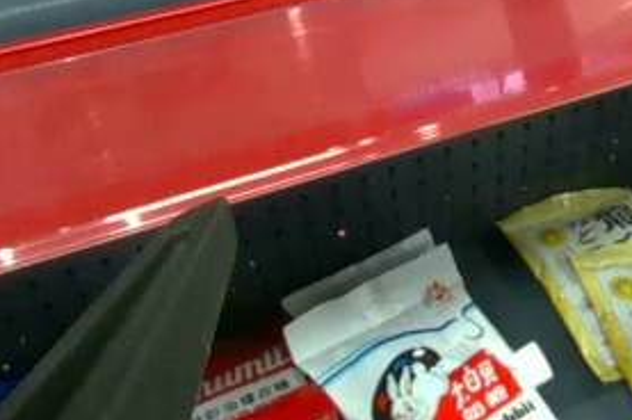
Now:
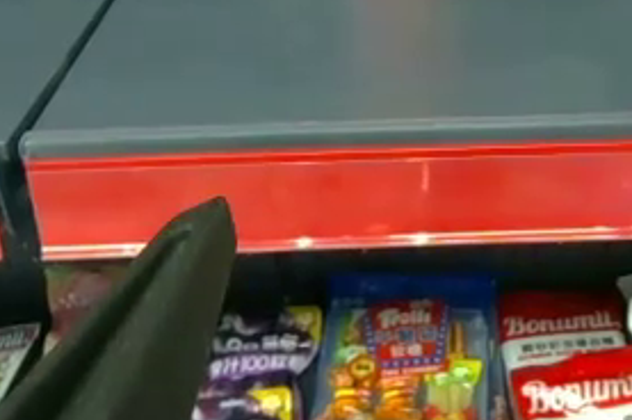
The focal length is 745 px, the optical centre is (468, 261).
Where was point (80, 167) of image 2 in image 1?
out of view
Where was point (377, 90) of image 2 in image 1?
out of view
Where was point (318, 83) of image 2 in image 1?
out of view
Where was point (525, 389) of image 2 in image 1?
out of view
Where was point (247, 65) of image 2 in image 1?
out of view
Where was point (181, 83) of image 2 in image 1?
out of view
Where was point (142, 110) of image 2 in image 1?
out of view
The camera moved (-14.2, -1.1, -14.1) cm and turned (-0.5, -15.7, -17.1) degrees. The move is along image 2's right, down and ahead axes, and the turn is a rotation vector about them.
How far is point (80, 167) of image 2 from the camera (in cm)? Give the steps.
Match in image 1: out of view, so can't triangulate
Depth ≈ 29.7 cm
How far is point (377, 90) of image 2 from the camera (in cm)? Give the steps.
Match in image 1: out of view, so can't triangulate
Depth ≈ 31.9 cm
